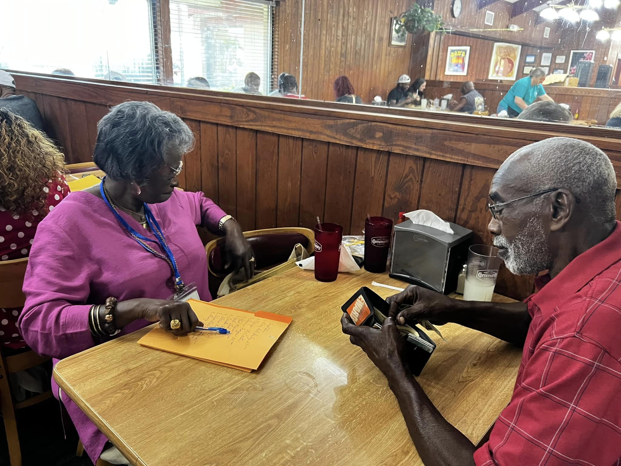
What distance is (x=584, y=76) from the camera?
178 centimetres

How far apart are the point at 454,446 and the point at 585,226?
49 centimetres

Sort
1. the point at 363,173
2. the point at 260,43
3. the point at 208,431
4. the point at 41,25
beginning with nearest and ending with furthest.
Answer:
the point at 208,431
the point at 363,173
the point at 260,43
the point at 41,25

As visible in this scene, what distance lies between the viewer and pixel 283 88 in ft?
8.09

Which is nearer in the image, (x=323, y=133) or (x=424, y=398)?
(x=424, y=398)

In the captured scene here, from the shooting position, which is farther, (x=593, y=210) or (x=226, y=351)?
(x=226, y=351)

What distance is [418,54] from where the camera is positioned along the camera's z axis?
3.11 m

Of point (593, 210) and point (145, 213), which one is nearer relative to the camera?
point (593, 210)

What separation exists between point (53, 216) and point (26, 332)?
0.34 meters

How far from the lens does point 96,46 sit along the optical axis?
388 centimetres

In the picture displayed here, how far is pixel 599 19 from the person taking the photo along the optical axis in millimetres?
1584

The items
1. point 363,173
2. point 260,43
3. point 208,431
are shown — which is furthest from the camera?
point 260,43

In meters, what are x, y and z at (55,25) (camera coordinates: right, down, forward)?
(-2.49, -2.03, 4.35)

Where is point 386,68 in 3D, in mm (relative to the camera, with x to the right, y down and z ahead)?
(610, -1325, 3594)

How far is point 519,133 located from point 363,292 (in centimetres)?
77

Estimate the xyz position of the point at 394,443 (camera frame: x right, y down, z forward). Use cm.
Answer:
(16, 40, 86)

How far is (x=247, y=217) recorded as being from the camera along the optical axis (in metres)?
2.52

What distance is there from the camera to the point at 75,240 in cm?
128

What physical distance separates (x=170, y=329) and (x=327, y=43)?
301cm

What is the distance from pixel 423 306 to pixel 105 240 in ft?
3.12

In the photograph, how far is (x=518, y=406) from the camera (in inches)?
29.1

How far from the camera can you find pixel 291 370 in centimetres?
106

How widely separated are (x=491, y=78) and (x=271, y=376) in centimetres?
206
